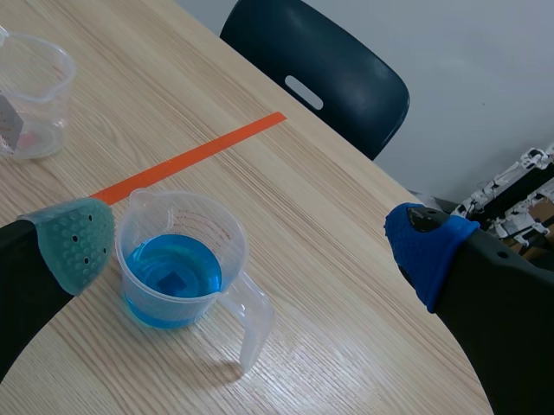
(1) What's the camera depth reading for pixel (195, 215)? Answer in a sentence.
Solution: Seen from the camera, pixel (195, 215) lies at a depth of 28.0 centimeters.
(2) How far from pixel (236, 168) is pixel (184, 363)? Answer in a sentence.
Solution: The segment joining pixel (184, 363) and pixel (236, 168) has a length of 23.8 centimeters.
(3) Pixel (236, 168) or pixel (450, 26), which one's closer? Answer in a sentence.
Solution: Between pixel (450, 26) and pixel (236, 168), the one that comes first in depth is pixel (236, 168).
(4) Estimate, in the real 3D scene, the distance from pixel (450, 26) to pixel (129, 79). Answer in a sentence.
Solution: The direct distance between pixel (450, 26) and pixel (129, 79) works out to 107.1 centimeters.
(5) What's the range from the camera to pixel (123, 89)? Answer in a sentence.
Solution: Pixel (123, 89) lies at roughly 44.1 centimeters from the camera.
(6) What's the distance between pixel (195, 215) and pixel (106, 367)? Answer in a sentence.
Solution: From pixel (195, 215) to pixel (106, 367) it is 13.1 centimeters.
(7) Is it pixel (129, 79) or pixel (106, 367) that's closer to the camera? Answer in a sentence.
Solution: Pixel (129, 79) and pixel (106, 367) differ in depth, and the closer of them is pixel (106, 367).
